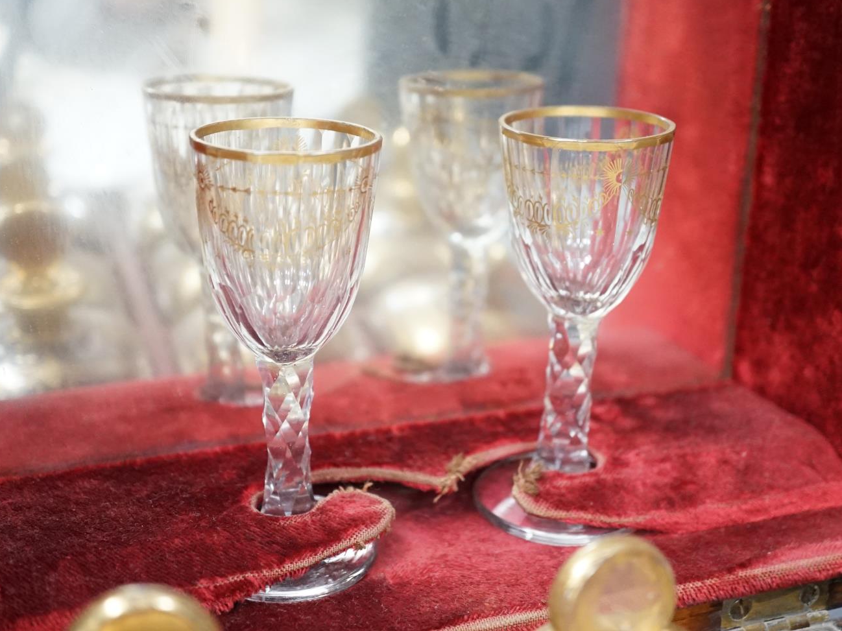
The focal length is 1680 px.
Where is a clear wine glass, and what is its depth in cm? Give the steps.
Position in the image: (287, 281)
Endpoints: (279, 118), (303, 596)
Span in pixels = √((303 - 279)² + (596 - 118)²) = 479 px
True span ≈ 12.5 cm
Depth = focal length × true span / span in pixels = 1680 × 12.5 / 479 = 43.8 cm
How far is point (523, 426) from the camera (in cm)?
53.9
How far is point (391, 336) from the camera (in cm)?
56.4
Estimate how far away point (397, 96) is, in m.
0.530
